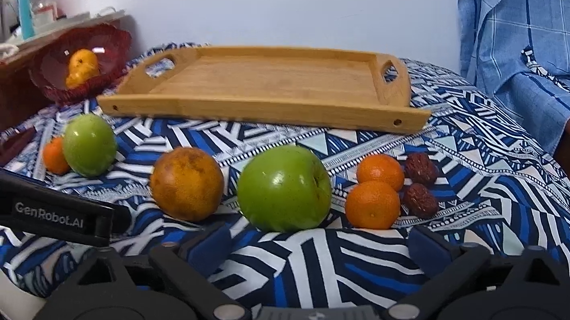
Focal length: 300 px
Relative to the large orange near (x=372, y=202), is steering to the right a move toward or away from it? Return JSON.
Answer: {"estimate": "toward"}
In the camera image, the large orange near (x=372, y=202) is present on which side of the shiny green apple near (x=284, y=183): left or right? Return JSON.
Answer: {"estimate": "right"}
